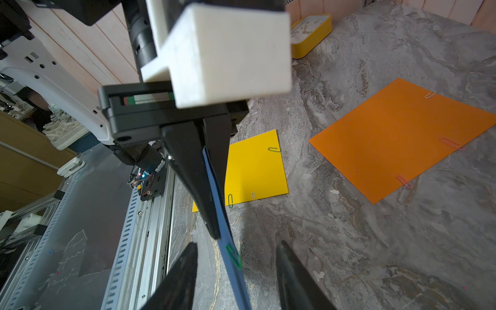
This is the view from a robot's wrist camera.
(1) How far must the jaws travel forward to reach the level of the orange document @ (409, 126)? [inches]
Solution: 8.8 inches along the approach axis.
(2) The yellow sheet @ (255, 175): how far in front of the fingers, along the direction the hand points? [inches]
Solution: 9.8 inches in the pointing direction.
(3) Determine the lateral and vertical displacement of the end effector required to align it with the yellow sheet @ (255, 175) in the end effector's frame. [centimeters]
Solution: The gripper should go 3.5 centimeters right and 11.6 centimeters down.
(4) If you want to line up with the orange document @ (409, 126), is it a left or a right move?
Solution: Going by the photo, right.
